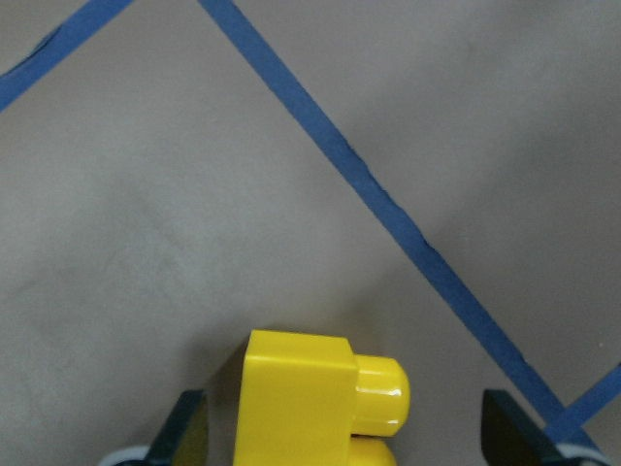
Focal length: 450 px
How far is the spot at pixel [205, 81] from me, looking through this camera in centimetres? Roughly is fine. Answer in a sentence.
Along the camera's viewing axis, the spot at pixel [205, 81] is 17 cm out.

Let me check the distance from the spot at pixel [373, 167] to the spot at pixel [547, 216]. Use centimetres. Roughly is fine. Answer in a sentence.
The segment joining the spot at pixel [373, 167] and the spot at pixel [547, 216] has a length of 7 cm.

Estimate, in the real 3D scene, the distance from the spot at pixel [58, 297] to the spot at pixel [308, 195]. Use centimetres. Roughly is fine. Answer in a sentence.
The spot at pixel [308, 195] lies at a distance from the spot at pixel [58, 297] of about 10 cm.

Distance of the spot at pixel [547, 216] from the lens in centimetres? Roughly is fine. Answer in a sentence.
The image puts the spot at pixel [547, 216] at a depth of 18 cm.

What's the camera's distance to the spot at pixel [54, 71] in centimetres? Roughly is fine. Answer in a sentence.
The depth of the spot at pixel [54, 71] is 16 cm.

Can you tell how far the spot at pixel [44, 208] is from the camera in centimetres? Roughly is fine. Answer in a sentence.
The z-distance from the camera to the spot at pixel [44, 208] is 17 cm.

